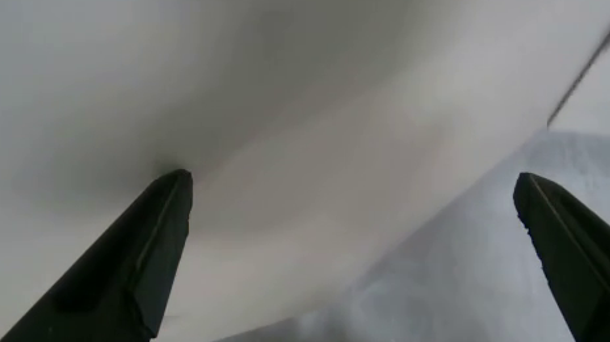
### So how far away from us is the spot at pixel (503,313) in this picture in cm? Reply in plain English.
About 61.8 cm from the camera.

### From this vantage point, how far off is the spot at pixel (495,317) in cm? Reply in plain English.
About 62.0 cm from the camera.

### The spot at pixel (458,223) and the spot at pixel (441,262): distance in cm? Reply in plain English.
Looks like 6.9 cm.

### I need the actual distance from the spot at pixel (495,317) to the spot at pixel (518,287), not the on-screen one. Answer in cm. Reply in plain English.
Around 5.8 cm, point to point.

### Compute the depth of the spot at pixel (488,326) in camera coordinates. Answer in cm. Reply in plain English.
That's 61.9 cm.

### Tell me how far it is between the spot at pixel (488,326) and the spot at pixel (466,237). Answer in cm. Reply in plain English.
They're about 13.8 cm apart.

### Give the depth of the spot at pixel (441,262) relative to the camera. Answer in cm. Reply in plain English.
Approximately 66.6 cm.

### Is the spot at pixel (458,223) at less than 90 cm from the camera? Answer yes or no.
Yes.

